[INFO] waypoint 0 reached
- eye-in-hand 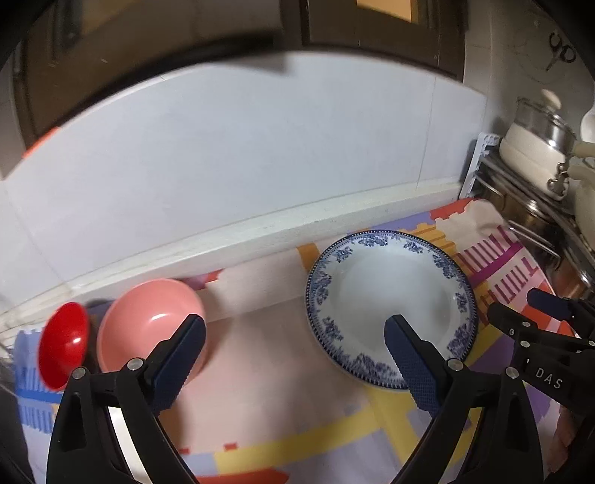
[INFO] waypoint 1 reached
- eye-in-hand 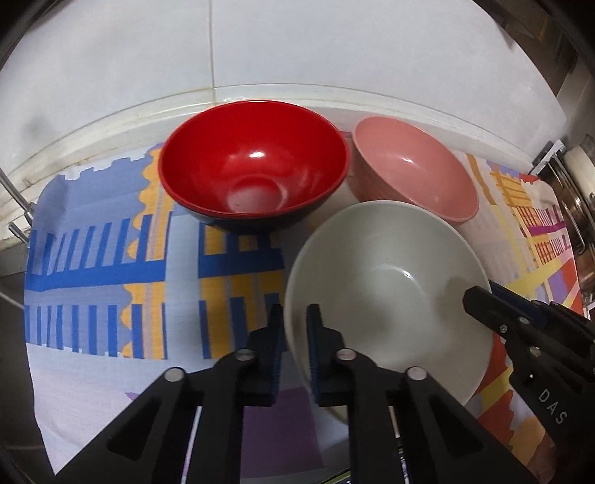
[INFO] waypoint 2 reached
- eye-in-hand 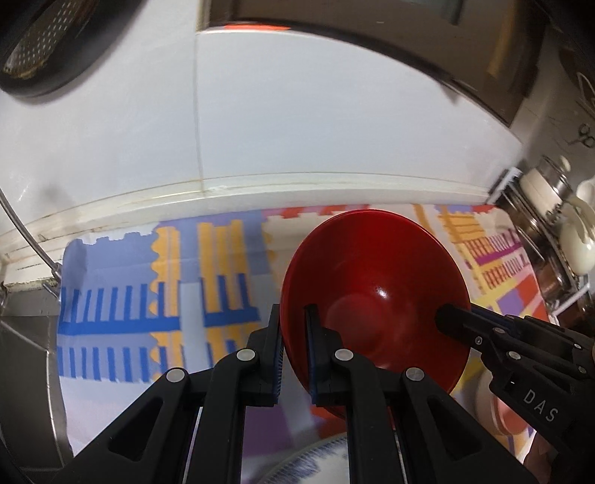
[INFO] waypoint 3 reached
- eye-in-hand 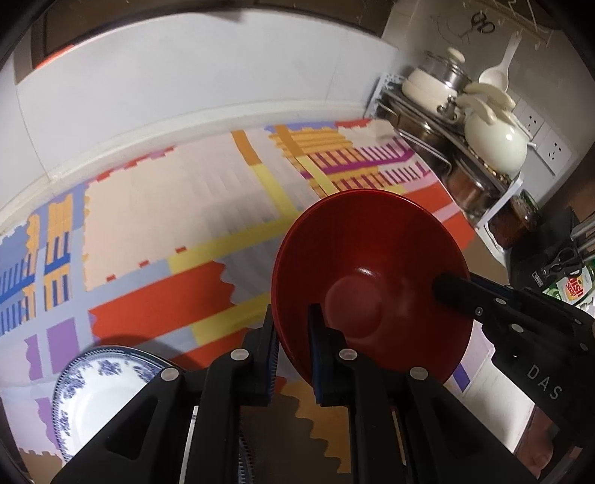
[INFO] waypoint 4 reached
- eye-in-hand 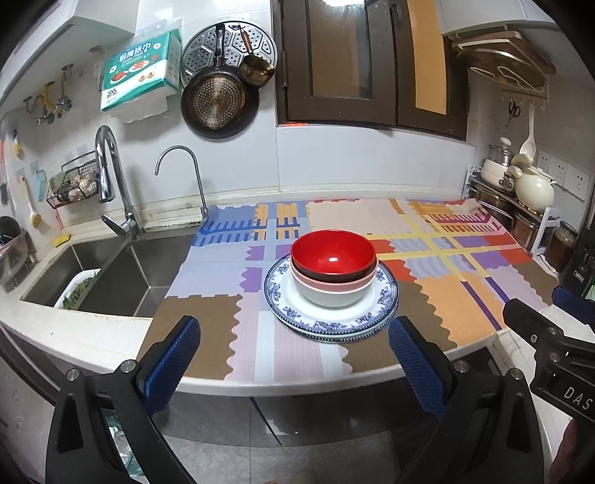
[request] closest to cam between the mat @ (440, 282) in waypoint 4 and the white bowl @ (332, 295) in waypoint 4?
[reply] Out of the mat @ (440, 282) in waypoint 4 and the white bowl @ (332, 295) in waypoint 4, closest to the camera is the white bowl.
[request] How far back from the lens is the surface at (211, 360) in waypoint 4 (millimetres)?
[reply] Measured from the camera, the surface at (211, 360) in waypoint 4 is 267mm away.
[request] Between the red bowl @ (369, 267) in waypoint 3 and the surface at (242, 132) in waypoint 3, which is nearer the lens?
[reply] Weighing the surface at (242, 132) in waypoint 3 against the red bowl @ (369, 267) in waypoint 3 for camera distance, the nearer is the red bowl @ (369, 267) in waypoint 3.
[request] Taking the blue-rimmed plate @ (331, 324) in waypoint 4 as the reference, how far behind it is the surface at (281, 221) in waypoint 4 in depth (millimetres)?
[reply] The range offset of the surface at (281, 221) in waypoint 4 beyond the blue-rimmed plate @ (331, 324) in waypoint 4 is 323mm.
